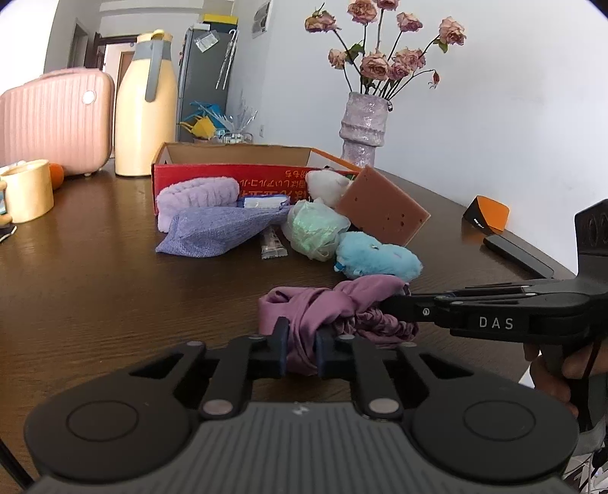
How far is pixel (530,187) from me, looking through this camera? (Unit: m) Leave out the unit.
0.527
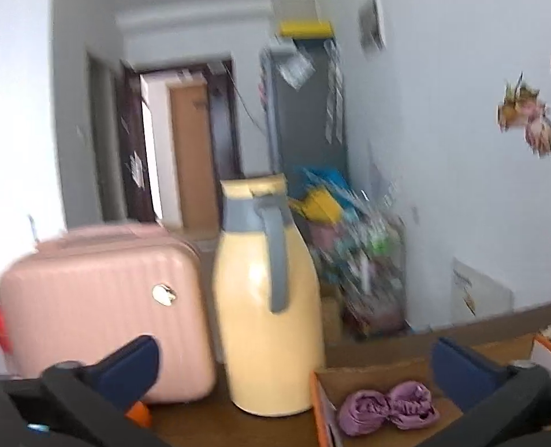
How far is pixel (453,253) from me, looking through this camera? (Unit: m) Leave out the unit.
1.645
